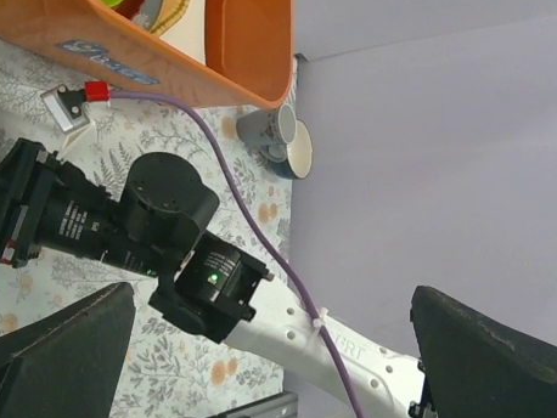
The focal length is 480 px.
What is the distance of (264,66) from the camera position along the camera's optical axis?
0.656 m

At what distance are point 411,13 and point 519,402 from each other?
954 mm

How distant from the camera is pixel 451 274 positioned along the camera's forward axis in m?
0.882

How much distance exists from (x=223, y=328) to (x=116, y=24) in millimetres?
260

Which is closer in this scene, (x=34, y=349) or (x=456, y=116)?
(x=34, y=349)

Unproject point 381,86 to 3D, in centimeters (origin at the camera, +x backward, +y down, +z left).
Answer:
(-102.0, -25.7, -21.7)

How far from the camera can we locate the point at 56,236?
381 mm

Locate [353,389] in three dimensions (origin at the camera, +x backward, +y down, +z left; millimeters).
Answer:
(-405, 156, -65)

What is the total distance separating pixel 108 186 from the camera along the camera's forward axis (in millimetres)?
575

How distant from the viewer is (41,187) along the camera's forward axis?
36.6 cm

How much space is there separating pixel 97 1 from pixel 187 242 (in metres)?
0.191

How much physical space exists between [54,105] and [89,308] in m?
0.330

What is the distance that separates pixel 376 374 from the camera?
40.8 cm

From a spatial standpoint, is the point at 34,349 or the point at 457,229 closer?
the point at 34,349

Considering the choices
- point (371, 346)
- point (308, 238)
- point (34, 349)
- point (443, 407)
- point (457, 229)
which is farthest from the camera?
point (308, 238)

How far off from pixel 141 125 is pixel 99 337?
1.795ft

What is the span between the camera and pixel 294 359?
41.4 centimetres

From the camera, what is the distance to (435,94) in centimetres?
96.4

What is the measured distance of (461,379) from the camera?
0.107 meters

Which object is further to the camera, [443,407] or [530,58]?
[530,58]

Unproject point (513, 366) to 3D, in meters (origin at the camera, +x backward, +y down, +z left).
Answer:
(-0.083, 0.028, -0.042)

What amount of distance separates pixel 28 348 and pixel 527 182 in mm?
914

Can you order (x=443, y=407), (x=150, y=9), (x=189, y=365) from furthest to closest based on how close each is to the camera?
(x=189, y=365)
(x=150, y=9)
(x=443, y=407)
